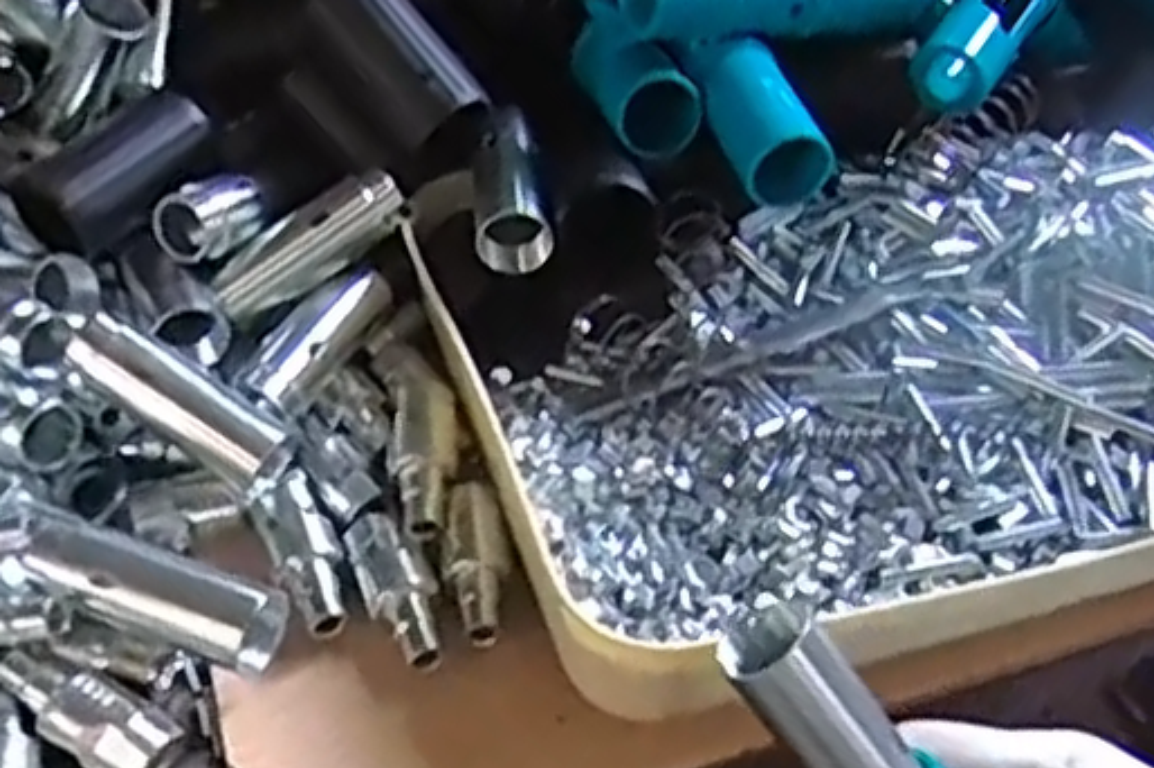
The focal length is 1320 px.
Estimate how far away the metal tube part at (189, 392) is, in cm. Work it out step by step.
Edge pixels: (75, 327), (276, 470)
True span ≈ 7.6 cm
Span in the image = √((276 - 75)² + (470 - 327)²) = 247 px
Distance from the camera = focal length · true span / span in the image = 1320 · 7.6 / 247 = 40.6 cm
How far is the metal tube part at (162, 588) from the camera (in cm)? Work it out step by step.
Edge pixels: (0, 535), (282, 640)
True span ≈ 8.5 cm
Span in the image = √((282 - 0)² + (640 - 535)²) = 301 px
Distance from the camera = focal length · true span / span in the image = 1320 · 8.5 / 301 = 37.3 cm
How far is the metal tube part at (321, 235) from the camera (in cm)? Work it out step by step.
Edge pixels: (219, 306), (400, 189)
True span ≈ 7.4 cm
Span in the image = √((400 - 219)² + (306 - 189)²) = 216 px
Distance from the camera = focal length · true span / span in the image = 1320 · 7.4 / 216 = 45.2 cm
